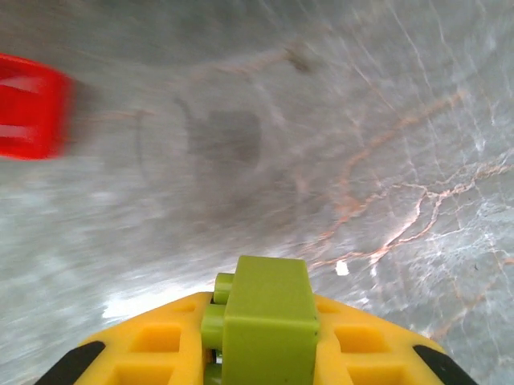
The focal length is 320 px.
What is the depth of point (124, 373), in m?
0.055
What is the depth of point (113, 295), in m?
0.135
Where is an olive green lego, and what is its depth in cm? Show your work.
Position in the image: (261, 317)
Edges: (202, 320), (317, 320)
Apparent span = 317 − 202 = 115 px
Physical span ≈ 2.5 cm
Depth = focal length × physical span / apparent span = 320 × 2.5 / 115 = 7.0 cm
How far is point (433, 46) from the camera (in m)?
0.131
